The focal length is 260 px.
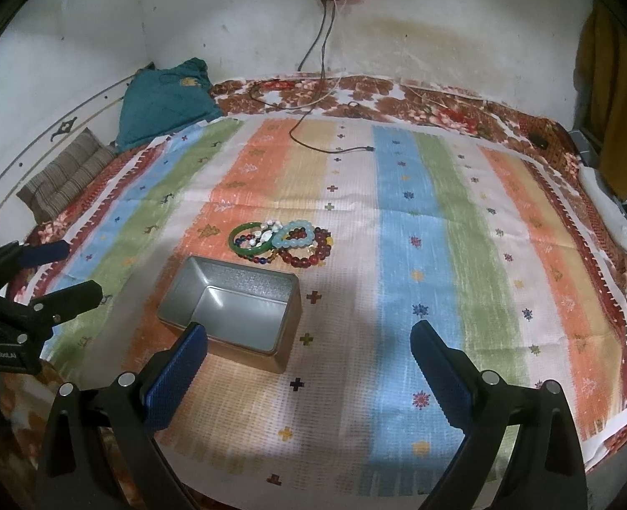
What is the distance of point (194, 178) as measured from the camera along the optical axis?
1.668ft

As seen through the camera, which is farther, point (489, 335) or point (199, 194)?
point (199, 194)

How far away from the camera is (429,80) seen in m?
0.785

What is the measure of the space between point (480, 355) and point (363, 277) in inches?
7.61

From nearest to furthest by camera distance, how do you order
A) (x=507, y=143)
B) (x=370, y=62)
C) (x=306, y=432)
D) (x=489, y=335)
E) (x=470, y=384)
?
(x=470, y=384)
(x=306, y=432)
(x=489, y=335)
(x=507, y=143)
(x=370, y=62)

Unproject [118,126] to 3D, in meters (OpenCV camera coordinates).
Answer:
(-0.846, -0.558, 0.762)

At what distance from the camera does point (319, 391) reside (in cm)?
24.4

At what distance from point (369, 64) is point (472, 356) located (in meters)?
1.047

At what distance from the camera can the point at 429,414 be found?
8.47 inches

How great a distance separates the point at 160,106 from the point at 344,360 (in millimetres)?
992

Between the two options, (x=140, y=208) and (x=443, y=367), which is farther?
(x=140, y=208)

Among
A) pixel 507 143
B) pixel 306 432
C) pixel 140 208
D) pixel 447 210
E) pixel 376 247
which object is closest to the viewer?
pixel 306 432

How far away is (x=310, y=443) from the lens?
0.664 feet

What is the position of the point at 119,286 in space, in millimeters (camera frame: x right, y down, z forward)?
(-318, 51, 329)

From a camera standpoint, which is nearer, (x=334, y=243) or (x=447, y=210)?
(x=334, y=243)

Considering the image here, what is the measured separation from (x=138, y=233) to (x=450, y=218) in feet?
1.918

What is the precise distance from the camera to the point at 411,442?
195 millimetres

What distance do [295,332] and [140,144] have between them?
0.830m

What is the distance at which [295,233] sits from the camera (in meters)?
0.400

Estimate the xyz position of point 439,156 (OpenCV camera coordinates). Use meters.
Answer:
(0.320, -0.249, 0.559)

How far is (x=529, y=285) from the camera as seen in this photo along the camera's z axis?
0.314 m

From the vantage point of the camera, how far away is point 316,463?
0.187m

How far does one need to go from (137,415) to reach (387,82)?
108.9 cm
